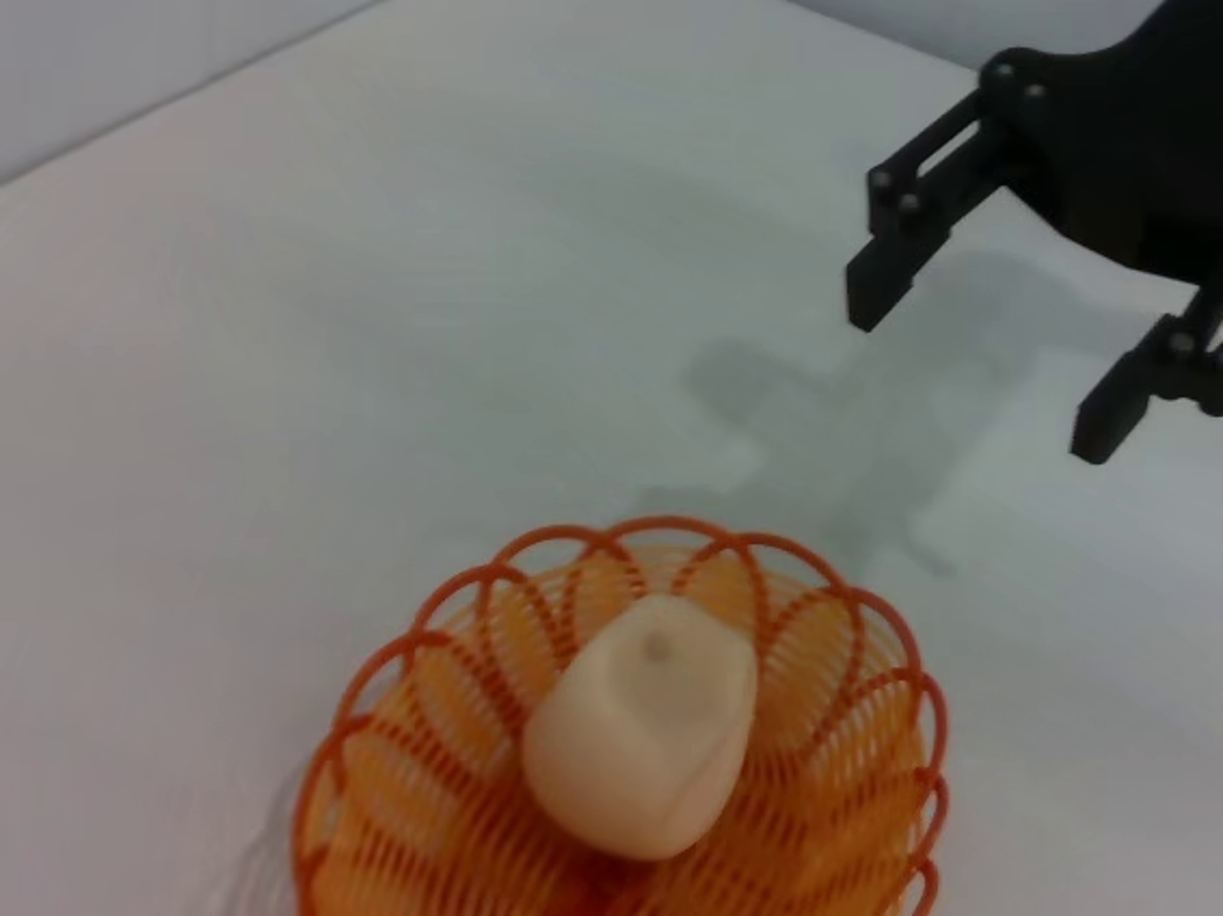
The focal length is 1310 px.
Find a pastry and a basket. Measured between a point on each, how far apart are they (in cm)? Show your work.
Pastry: pixel (642, 722), depth ~ 30.8 cm
Basket: pixel (413, 837), depth ~ 30.3 cm
Difference across the image ~ 5.8 cm
Depth difference = 30.8 - 30.3 = 0.5 cm
Distance = sqrt(difference across the image**2 + depth difference**2) = sqrt(5.8**2 + 0.5**2) = 5.8 cm
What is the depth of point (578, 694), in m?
0.31
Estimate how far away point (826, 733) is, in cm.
36.2
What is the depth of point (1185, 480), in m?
0.53
